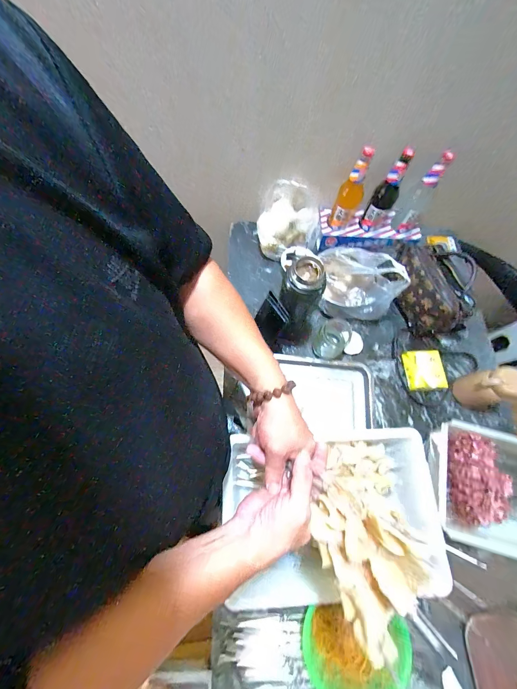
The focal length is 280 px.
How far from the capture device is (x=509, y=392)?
57.8cm

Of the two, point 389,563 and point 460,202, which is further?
point 460,202

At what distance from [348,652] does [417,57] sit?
0.913 m

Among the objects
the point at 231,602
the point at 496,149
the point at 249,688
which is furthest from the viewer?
the point at 496,149

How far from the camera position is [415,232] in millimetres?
786

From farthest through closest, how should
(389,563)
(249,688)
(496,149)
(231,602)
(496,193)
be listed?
(496,193) > (496,149) > (249,688) > (231,602) > (389,563)

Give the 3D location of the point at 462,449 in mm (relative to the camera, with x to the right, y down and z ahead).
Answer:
(452, 232, 609)

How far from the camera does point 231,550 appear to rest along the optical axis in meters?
0.308

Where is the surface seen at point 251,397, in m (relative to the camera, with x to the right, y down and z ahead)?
(-0.010, 0.075, 0.390)

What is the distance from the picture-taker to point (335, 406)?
2.132 feet

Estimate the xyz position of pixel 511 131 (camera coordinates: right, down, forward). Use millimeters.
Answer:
(488, -411, 531)

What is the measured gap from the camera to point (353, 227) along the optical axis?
31.85 inches

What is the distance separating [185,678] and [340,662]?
324 millimetres

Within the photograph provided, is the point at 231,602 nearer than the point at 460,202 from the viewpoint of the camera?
Yes

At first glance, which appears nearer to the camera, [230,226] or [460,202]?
[460,202]

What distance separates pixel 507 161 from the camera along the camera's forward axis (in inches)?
23.18

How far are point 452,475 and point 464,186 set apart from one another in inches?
26.10

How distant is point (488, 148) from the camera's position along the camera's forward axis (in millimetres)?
565

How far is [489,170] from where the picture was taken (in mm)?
609

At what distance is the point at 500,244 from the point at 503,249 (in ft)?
0.096

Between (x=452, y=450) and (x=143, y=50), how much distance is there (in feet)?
3.450

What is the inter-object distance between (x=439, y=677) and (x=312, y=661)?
0.247 m

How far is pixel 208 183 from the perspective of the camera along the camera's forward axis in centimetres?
85.0
